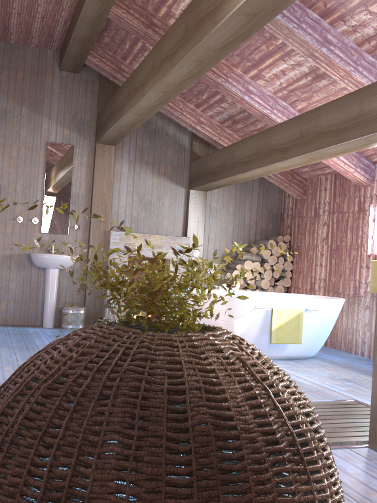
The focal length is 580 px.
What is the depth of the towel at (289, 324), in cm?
574.5
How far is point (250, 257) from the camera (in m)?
8.152
